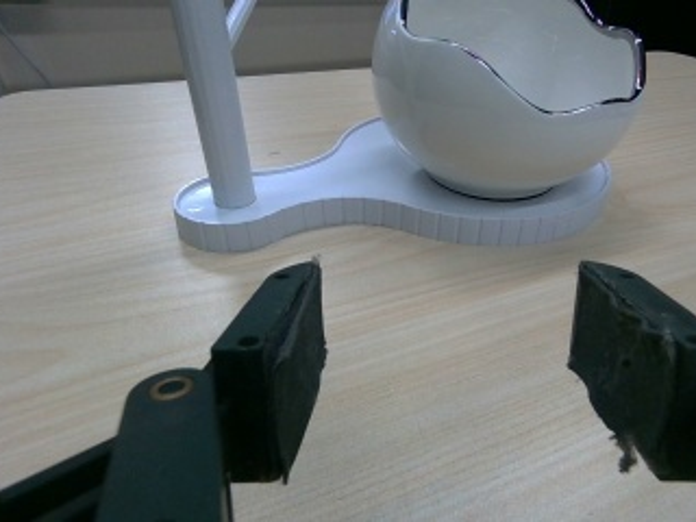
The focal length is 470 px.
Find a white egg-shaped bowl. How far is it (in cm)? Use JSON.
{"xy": [479, 88], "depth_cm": 19.0}
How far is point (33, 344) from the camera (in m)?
0.17
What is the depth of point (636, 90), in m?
0.22
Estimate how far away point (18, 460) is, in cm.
12.9
